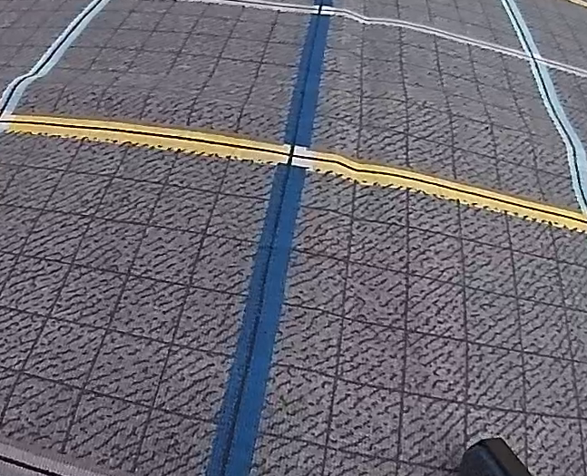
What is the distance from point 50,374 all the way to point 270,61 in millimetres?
144

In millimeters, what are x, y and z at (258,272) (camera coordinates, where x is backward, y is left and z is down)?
(-142, 9, 9)

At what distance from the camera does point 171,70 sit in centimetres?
20.0

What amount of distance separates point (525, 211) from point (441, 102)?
0.057m

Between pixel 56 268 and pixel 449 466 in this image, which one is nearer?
pixel 449 466

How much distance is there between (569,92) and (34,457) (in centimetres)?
24.4

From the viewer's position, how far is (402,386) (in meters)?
0.124

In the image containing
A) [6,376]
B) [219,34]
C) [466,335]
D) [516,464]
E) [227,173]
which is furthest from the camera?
[219,34]

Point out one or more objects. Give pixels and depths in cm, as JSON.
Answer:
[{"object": "plaid cloth", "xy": [273, 231], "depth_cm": 15.1}]

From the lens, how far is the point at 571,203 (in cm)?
17.4

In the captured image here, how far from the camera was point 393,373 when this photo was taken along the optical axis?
0.415 feet

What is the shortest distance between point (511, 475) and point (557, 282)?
0.249ft

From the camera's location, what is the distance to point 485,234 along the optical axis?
0.522ft

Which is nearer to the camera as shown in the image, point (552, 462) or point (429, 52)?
point (552, 462)

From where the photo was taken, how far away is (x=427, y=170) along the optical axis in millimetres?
175

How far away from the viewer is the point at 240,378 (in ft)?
0.400

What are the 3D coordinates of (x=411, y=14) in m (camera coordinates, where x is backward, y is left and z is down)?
(-0.252, -0.059, -0.109)

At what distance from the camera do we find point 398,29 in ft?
0.781
